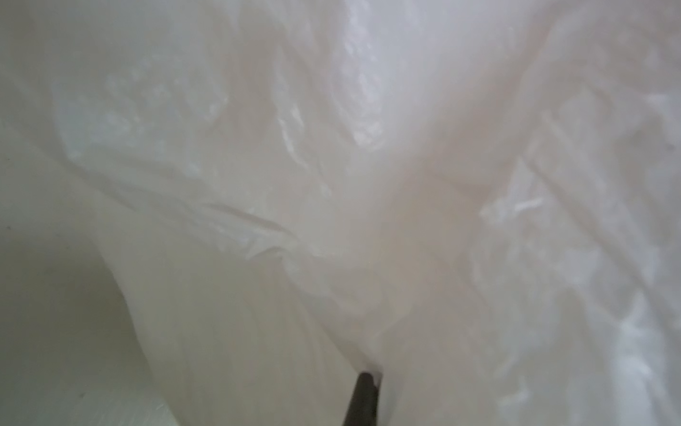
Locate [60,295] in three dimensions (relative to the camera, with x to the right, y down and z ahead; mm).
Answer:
(-130, 36, 170)

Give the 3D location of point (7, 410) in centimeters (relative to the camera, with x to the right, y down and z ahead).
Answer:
(-13.8, 7.8, 15.4)

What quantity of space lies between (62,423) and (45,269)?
0.065m

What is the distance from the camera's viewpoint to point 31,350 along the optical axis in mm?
161

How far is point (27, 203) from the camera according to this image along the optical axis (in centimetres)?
17.0

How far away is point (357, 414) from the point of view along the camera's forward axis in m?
0.076

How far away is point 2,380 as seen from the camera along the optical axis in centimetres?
15.5

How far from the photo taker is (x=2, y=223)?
0.543ft

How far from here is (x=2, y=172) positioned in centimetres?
16.7

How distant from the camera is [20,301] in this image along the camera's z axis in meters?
0.163

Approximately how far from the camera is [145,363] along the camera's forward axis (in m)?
0.178

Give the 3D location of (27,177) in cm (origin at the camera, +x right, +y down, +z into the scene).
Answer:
(-14.6, -1.6, 17.1)

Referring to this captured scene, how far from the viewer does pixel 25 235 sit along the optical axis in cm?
16.8
